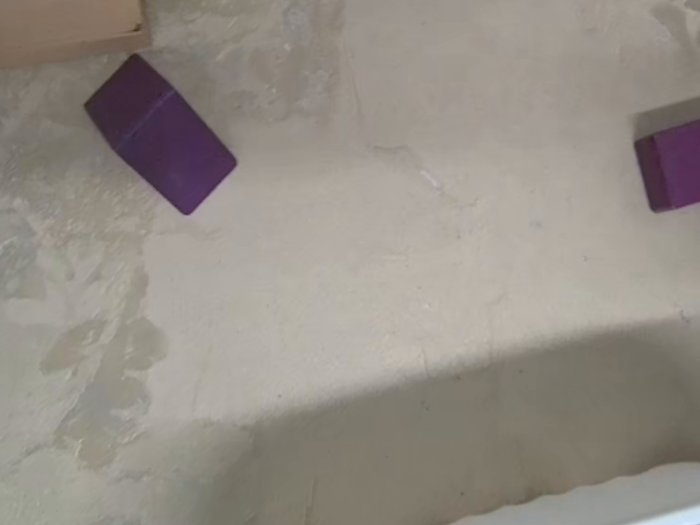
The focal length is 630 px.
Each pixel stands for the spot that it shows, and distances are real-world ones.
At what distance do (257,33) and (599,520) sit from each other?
0.677ft

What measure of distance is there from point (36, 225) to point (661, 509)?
9.42 inches

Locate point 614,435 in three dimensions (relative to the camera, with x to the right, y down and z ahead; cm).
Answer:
(10.7, 6.6, 25.5)

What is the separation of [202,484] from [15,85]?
162 millimetres

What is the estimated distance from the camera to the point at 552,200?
256 mm

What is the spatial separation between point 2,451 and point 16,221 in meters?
0.083

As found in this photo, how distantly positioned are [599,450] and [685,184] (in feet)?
0.343

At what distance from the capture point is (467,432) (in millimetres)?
252

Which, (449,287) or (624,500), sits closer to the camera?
(624,500)

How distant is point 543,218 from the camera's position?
0.255m

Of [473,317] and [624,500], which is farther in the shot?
[473,317]

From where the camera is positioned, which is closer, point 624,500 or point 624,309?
point 624,500

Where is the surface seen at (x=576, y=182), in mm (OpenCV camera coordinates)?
(92, -31, 256)

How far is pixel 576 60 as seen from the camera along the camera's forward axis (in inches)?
10.14

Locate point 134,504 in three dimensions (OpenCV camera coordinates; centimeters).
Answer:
(-8.4, 8.8, 24.3)

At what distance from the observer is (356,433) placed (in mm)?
249

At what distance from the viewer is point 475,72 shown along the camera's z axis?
10.04 inches

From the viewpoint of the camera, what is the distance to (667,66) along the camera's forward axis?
0.260 m

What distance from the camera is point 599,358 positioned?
25.6cm

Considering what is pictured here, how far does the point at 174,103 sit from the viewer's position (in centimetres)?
22.1

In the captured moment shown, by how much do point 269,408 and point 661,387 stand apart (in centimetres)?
16.0
